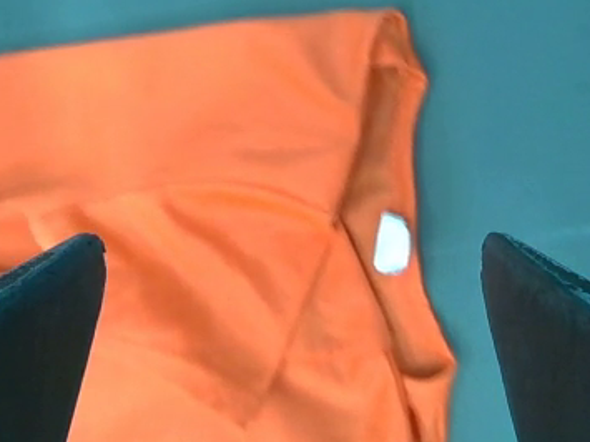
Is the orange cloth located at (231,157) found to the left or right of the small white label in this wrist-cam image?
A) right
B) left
B

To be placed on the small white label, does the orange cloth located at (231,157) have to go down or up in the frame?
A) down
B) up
A

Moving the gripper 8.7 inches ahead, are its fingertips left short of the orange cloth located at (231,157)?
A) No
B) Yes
A

